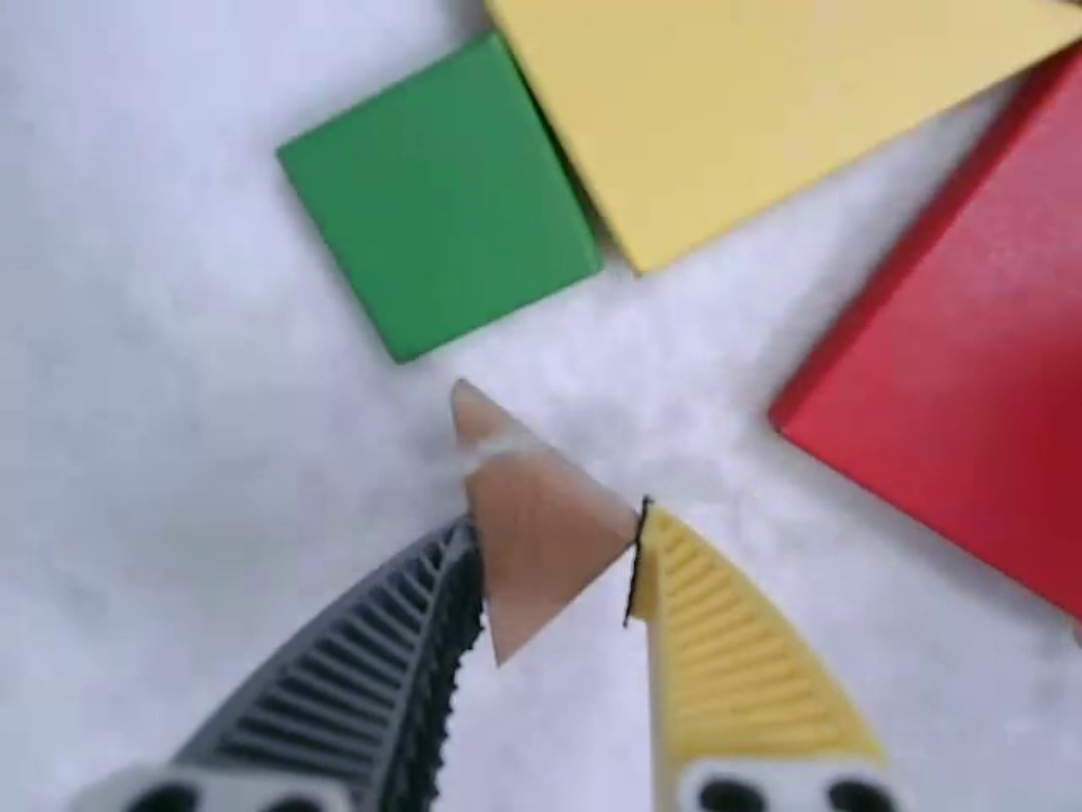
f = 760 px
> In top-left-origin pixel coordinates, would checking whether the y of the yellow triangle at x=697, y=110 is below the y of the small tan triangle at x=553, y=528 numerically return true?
yes
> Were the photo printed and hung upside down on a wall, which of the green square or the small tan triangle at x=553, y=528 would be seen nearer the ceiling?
the small tan triangle
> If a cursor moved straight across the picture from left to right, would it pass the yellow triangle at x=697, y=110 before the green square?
no
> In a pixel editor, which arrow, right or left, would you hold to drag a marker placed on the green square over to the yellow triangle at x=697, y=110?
right
